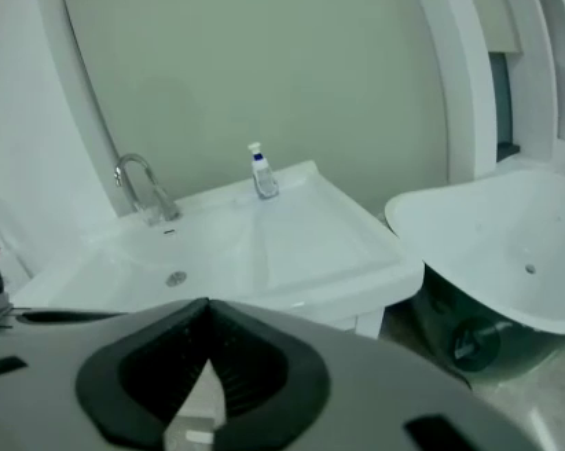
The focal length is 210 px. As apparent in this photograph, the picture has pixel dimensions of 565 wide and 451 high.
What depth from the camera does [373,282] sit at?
0.252 metres

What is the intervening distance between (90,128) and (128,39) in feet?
1.239

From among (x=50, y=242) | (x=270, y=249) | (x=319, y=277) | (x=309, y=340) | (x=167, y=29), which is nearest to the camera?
(x=309, y=340)

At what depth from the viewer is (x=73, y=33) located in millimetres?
338

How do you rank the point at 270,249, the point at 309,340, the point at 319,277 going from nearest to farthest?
the point at 309,340 < the point at 319,277 < the point at 270,249

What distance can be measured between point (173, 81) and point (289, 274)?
729 mm

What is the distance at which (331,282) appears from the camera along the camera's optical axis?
0.886 feet

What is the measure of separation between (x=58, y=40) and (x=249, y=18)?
73.8cm

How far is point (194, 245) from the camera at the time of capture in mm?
534

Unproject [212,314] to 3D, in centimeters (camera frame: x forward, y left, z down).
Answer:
(9.7, 3.3, 4.5)

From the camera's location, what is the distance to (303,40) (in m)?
0.577

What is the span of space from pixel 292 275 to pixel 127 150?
787mm

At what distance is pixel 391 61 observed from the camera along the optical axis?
656 millimetres

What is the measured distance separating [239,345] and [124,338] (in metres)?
0.047

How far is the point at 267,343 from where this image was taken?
0.071 m

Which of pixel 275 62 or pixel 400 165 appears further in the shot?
pixel 400 165

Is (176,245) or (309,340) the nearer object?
(309,340)

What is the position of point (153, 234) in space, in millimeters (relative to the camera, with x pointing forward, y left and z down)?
(561, 395, 36)

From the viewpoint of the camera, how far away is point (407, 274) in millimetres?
250

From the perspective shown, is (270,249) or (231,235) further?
(231,235)

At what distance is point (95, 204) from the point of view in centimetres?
56.3

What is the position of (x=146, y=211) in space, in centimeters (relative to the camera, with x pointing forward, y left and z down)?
(59.0, 44.7, -4.1)

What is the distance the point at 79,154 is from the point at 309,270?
0.811 m
